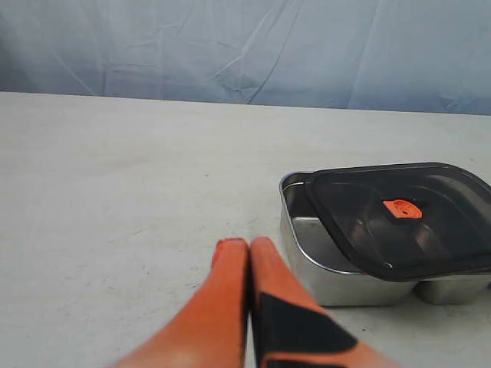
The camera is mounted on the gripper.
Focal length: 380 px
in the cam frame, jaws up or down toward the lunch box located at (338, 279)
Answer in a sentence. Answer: In image space, the end effector points at the lunch box located at (338, 279) after moving down.
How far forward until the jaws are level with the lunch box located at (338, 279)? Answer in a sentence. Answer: The gripper's remaining advance to be level with the lunch box located at (338, 279) is 178 mm.
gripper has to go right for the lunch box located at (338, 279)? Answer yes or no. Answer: yes
